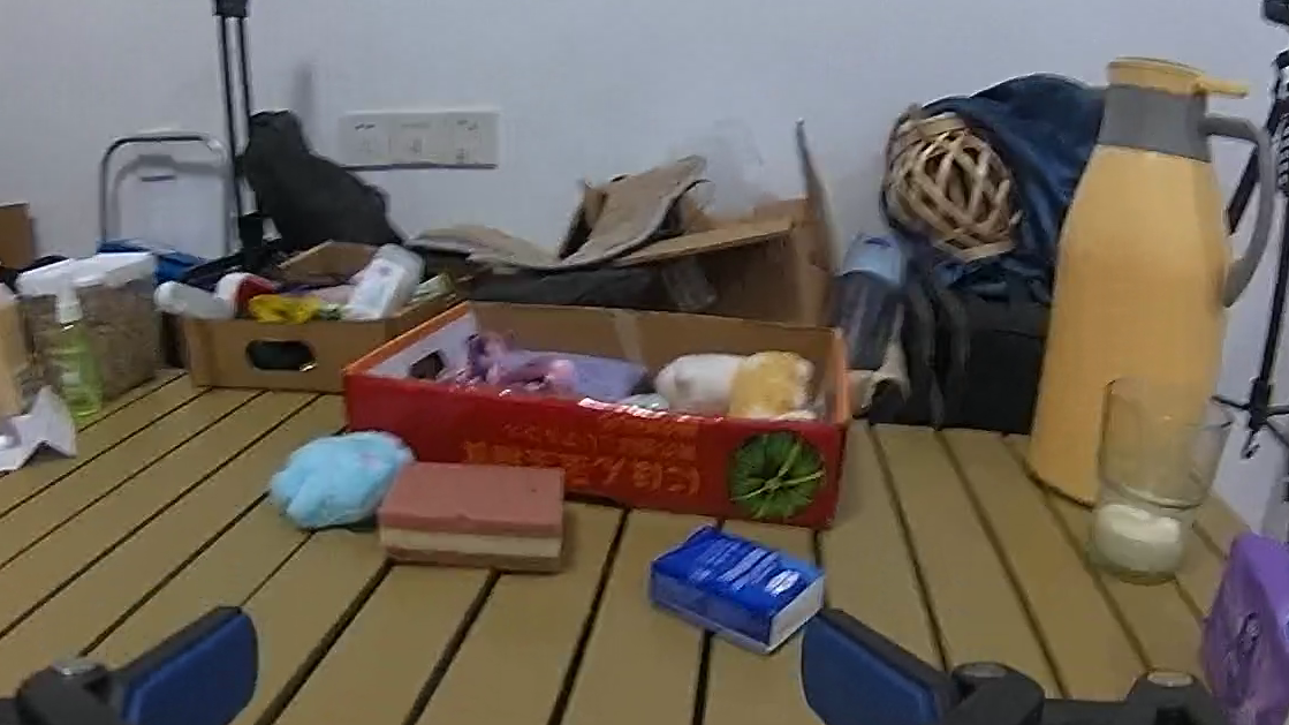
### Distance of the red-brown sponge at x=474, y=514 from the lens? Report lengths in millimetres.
460 mm or so.

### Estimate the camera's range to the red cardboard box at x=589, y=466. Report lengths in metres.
Approximately 0.526 m.

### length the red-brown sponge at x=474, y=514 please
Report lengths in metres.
Roughly 0.102 m.

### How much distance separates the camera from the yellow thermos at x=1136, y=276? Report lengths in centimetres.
I'd say 45.0 cm.

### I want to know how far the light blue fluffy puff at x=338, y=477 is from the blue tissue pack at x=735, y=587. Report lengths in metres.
It's about 0.241 m.

